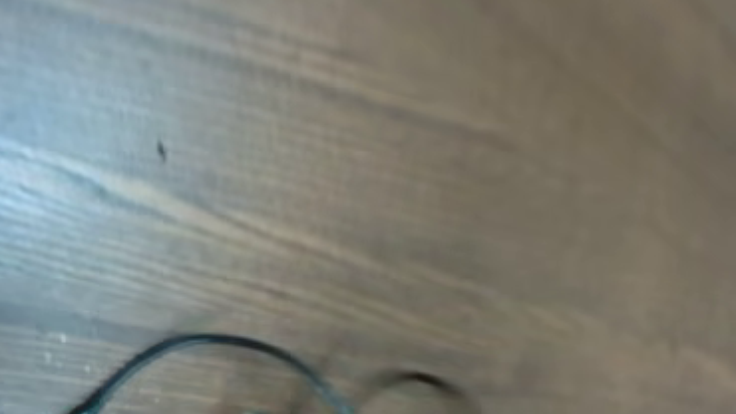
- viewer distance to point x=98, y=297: 0.315 m
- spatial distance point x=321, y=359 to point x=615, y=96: 0.402 m
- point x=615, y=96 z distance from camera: 0.628 m
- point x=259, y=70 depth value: 0.377 m
